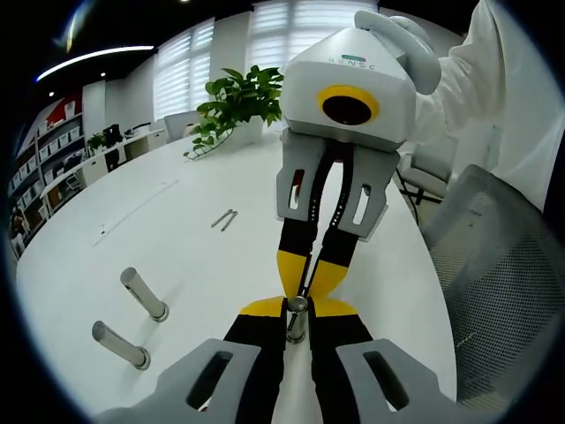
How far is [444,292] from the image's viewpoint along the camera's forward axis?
191 millimetres

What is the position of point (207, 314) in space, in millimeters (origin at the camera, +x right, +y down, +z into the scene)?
(-88, 100, 156)

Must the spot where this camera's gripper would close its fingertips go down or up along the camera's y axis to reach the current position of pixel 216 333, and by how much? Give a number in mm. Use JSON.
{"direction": "down", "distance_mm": 53}

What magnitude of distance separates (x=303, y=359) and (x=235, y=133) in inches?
30.92

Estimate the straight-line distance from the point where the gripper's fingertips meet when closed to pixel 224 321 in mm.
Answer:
92

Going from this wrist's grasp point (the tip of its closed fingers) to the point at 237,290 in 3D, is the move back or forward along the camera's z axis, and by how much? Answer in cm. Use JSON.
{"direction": "forward", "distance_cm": 7.1}

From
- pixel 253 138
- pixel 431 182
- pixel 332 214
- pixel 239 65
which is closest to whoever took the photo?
pixel 332 214

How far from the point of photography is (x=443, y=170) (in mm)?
1532

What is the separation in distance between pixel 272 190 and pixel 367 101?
1.092ft

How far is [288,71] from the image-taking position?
62mm

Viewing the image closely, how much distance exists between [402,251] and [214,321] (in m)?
0.263

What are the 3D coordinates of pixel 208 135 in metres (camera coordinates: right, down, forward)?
(-0.358, -0.334, 0.674)

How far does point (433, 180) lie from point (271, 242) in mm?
1843

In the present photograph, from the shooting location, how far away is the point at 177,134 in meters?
1.231

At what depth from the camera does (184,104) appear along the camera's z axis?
2.462 metres

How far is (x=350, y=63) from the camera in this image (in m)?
0.051

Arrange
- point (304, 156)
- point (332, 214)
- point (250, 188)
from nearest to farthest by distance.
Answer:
point (304, 156) < point (332, 214) < point (250, 188)

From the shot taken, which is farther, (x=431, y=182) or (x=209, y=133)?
(x=431, y=182)

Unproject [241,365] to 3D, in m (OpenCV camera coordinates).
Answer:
(-0.017, 0.050, 0.045)

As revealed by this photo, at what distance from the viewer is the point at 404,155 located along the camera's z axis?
150.6 centimetres

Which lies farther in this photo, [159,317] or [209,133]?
[209,133]

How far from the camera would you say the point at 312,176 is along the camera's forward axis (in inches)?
4.74

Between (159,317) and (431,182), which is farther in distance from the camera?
(431,182)

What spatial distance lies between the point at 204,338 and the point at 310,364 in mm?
99

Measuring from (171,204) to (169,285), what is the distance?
21.2 centimetres

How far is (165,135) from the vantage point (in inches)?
92.12

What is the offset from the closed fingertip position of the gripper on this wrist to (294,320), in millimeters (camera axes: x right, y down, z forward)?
(-3, 28, 22)
